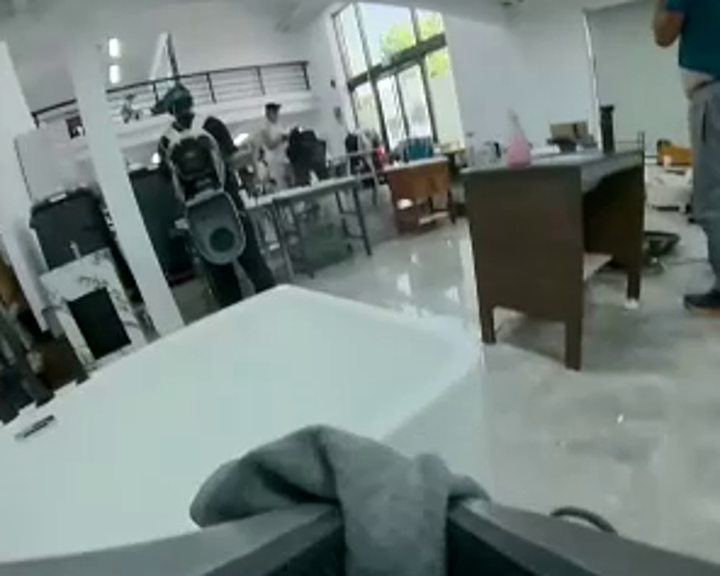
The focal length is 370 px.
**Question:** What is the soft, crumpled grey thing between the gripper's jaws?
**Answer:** A cloth

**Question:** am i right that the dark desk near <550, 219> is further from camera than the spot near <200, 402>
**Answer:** Yes.

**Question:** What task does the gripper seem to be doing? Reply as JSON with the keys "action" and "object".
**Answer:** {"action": "holding, perhaps to wipe a surface", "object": "grey cloth"}

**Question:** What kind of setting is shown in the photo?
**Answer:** It is a large indoor room with white walls, a shiny pale floor and tall windows.

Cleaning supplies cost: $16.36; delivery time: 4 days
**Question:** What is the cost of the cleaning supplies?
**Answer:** The cleaning supplies cost $16.36.

